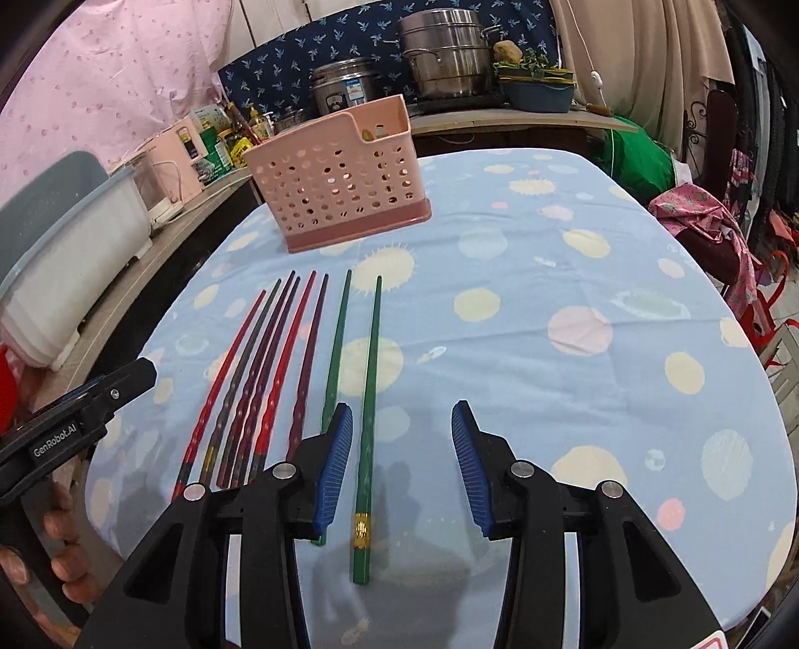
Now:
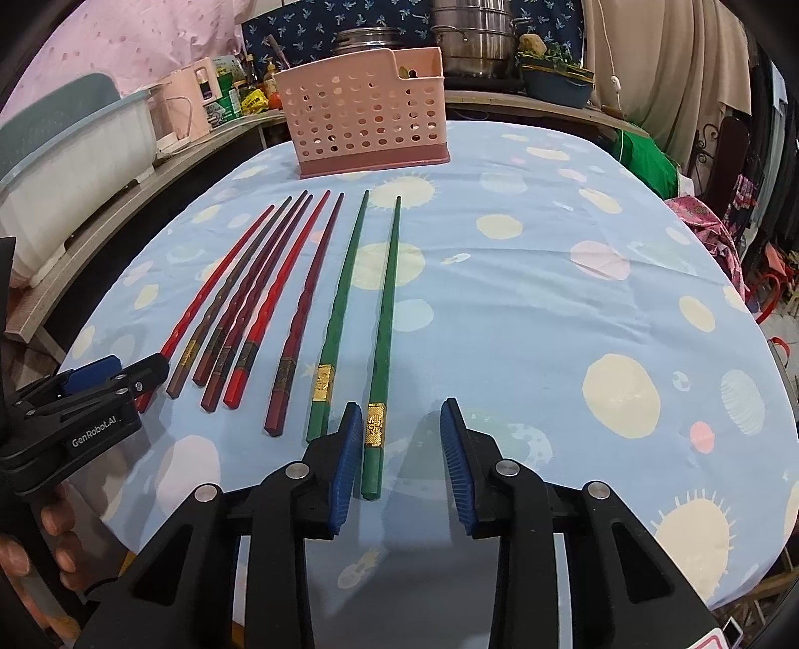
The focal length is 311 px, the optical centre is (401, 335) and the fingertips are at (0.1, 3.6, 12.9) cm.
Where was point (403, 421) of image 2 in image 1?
[385, 526]
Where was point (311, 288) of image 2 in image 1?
[304, 395]
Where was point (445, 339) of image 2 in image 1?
[421, 447]
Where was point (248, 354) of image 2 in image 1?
[258, 464]
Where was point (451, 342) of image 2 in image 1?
[425, 451]
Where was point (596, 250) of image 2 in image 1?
[575, 320]
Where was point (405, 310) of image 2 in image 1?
[385, 419]
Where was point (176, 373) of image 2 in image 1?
[201, 477]
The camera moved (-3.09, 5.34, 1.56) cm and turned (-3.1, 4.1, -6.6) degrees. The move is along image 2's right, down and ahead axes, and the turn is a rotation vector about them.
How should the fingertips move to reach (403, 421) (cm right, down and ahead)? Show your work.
Same point in image 1: (385, 526)
Lens distortion: too large to triangulate
Estimated depth ≈ 13.0 cm
Right of the camera = (x − centre x) × depth / focal length = (403 − 401) × 13.0 / 311 = 0.1 cm
Down from the camera = (y − centre y) × depth / focal length = (421 − 335) × 13.0 / 311 = 3.6 cm
Offset = (right, down, depth) − fingertips = (0.1, 3.6, 13.0) − (0.1, 3.6, 12.9) = (0.0, 0.0, 0.1) cm
Between the fingers? yes
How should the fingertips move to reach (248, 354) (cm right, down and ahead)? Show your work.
Same point in image 1: (258, 464)
Lens distortion: too large to triangulate
Estimated depth ≈ 15.8 cm
Right of the camera ≈ -8.5 cm
Down from the camera ≈ 1.1 cm
Offset = (right, down, depth) − fingertips = (-8.5, 1.1, 15.8) − (0.1, 3.6, 12.9) = (-8.6, -2.5, 2.9) cm
Between the fingers? no
